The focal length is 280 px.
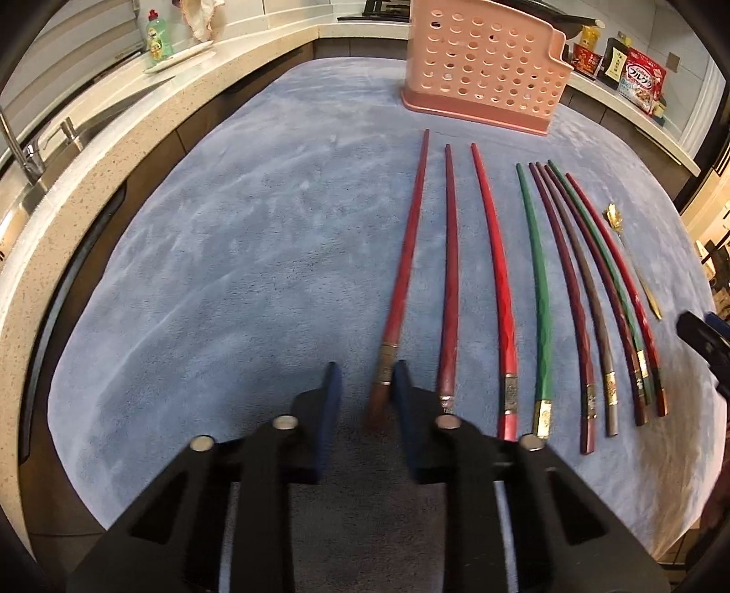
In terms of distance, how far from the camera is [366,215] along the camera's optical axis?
0.169 m

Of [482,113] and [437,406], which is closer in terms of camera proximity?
[437,406]

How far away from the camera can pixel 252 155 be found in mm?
203

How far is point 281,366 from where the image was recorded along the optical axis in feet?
0.410

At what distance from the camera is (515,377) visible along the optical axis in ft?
0.395

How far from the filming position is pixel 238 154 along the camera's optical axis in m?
0.206

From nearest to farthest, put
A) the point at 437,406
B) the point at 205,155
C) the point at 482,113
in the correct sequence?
the point at 437,406 → the point at 205,155 → the point at 482,113

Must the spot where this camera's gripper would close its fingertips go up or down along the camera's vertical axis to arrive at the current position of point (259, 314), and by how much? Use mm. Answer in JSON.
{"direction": "up", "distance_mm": 25}

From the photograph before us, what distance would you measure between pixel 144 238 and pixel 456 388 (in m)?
0.232

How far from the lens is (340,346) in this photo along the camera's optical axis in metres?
0.130

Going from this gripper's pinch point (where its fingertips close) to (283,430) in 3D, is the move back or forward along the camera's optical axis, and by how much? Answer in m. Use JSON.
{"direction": "back", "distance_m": 0.063}

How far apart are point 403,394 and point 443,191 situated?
147mm

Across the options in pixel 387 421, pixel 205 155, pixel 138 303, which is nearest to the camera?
pixel 387 421

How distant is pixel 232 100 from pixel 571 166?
457 millimetres

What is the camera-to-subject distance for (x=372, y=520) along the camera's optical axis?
0.303 ft

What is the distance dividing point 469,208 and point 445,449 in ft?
0.518

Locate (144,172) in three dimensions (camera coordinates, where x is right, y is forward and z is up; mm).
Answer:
(-237, 209, 132)

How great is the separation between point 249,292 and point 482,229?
146 millimetres

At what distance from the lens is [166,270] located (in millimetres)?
148

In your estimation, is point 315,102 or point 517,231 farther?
point 315,102

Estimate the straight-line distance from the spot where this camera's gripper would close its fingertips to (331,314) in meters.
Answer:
0.031

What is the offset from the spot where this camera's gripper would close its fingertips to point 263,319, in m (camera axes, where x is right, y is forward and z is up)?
(-0.052, 0.005, 0.023)

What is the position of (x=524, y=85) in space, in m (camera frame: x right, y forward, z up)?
(0.169, 0.200, 0.224)

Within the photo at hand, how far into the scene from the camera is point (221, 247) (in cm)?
15.7

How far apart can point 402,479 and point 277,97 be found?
0.389 meters

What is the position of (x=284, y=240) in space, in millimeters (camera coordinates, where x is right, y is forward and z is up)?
(-48, 159, 33)

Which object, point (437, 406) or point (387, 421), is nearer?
point (437, 406)
